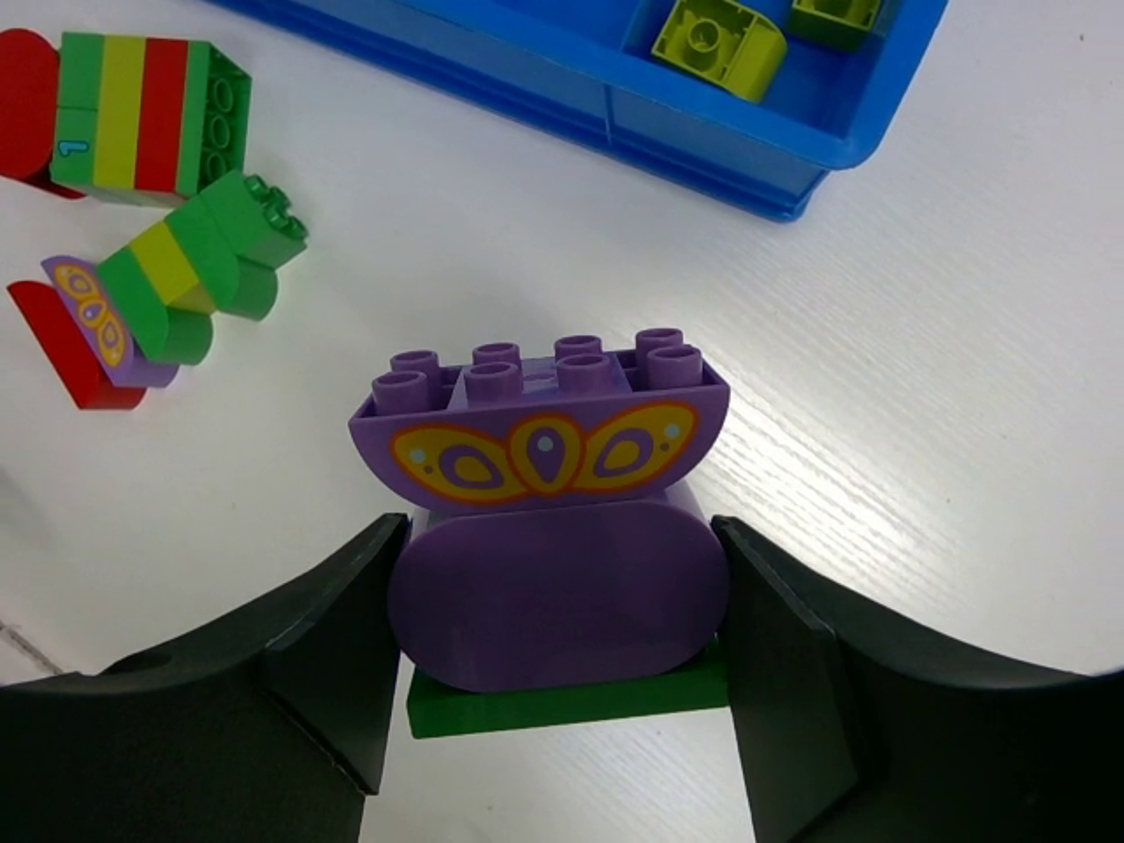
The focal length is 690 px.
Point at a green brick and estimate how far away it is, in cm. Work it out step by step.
Location: (443, 712)
Endpoints: (407, 705), (726, 677)
Span in pixels = √((726 - 407)² + (705 - 677)²) = 320 px
Actual span ≈ 6.0 cm
Distance = focal length · actual span / span in pixels = 690 · 6.0 / 320 = 12.9 cm
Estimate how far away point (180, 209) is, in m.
0.288
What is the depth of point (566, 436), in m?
0.112
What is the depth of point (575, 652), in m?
0.126
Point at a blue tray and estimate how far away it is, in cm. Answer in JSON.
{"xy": [568, 65], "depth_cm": 21.9}
